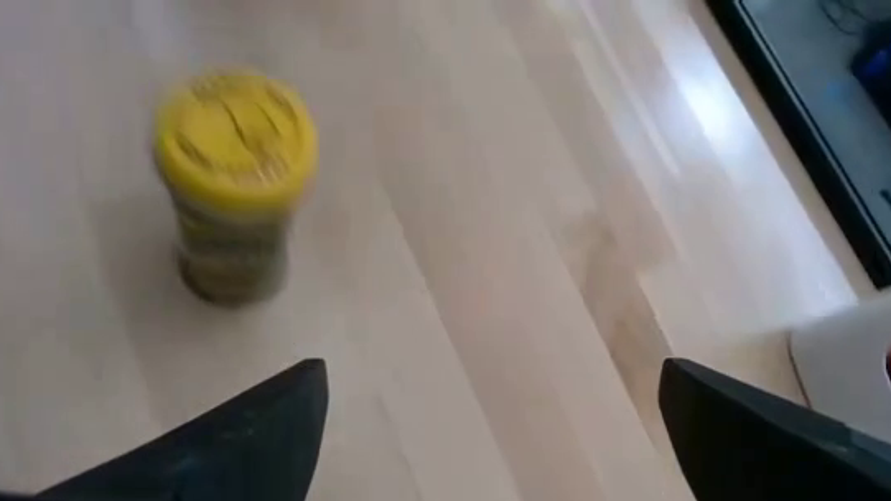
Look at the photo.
What left/right and up/down correction puts the yellow lid located at (x=237, y=131) dead ahead of the jaws? [centimeters] The end effector points straight at the yellow lid located at (x=237, y=131) after shifting 7.5 centimeters left and 4.6 centimeters up.
find the forward offset of the yellow lid located at (x=237, y=131) from the fingertips along the gripper's axis
[centimeters] The forward distance from the fingertips along the gripper's pointing direction to the yellow lid located at (x=237, y=131) is 7.7 centimeters.
